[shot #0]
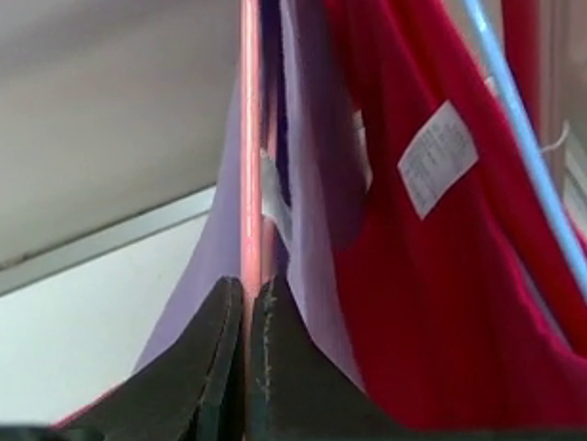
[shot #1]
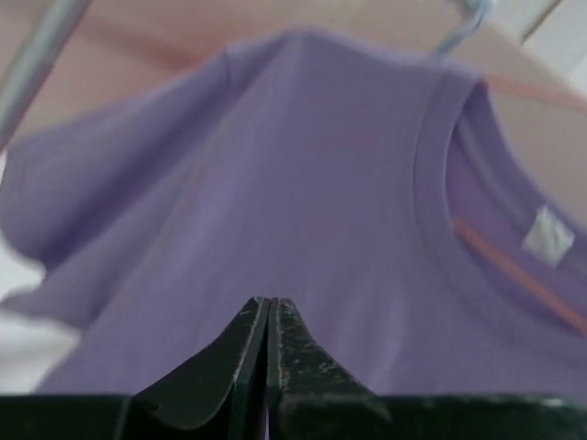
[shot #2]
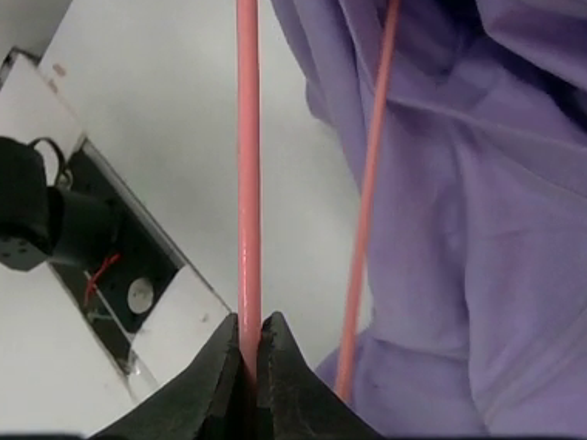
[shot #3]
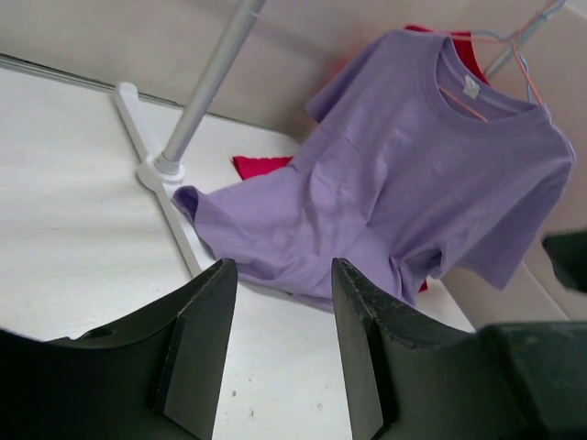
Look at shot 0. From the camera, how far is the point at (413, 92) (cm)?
26.7
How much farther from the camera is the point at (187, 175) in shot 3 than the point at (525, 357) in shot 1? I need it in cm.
23.2
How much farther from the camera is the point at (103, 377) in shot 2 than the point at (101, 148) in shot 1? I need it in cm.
18.8
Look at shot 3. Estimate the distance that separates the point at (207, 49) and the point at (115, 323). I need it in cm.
65.6
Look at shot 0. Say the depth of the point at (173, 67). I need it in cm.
55.0
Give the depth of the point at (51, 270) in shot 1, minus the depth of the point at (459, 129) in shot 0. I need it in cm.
10.7
